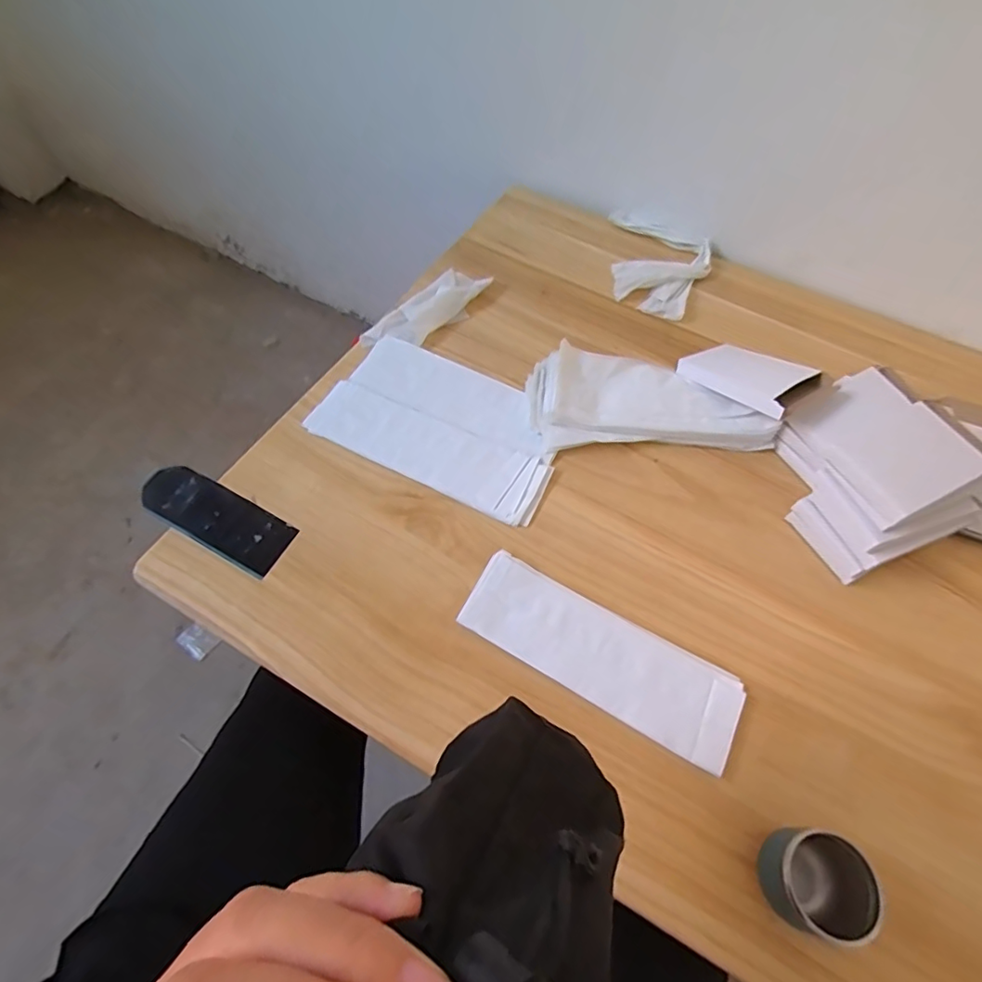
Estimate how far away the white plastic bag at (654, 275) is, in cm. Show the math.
Edges: (661, 220), (661, 318)
Physical span ≈ 13.9 cm
Apparent span = 318 − 220 = 98 px
Focal length ≈ 530 px
Depth = focal length × physical span ÷ apparent span = 530 × 13.9 ÷ 98 = 75.2 cm
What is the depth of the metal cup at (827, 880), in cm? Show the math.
Edges: (760, 887), (880, 887)
Physical span ≈ 8.6 cm
Apparent span = 880 − 760 = 120 px
Depth = focal length × physical span ÷ apparent span = 530 × 8.6 ÷ 120 = 38.0 cm
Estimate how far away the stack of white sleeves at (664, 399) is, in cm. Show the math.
Edges: (533, 426), (780, 422)
Physical span ≈ 28.2 cm
Apparent span = √((780 − 533)² + (426 − 422)²) = 247 px
Depth = focal length × physical span ÷ apparent span = 530 × 28.2 ÷ 247 = 60.5 cm
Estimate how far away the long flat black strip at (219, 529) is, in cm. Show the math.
Edges: (147, 480), (280, 557)
Physical span ≈ 15.4 cm
Apparent span = √((280 − 147)² + (557 − 480)²) = 154 px
Depth = focal length × physical span ÷ apparent span = 530 × 15.4 ÷ 154 = 53.0 cm
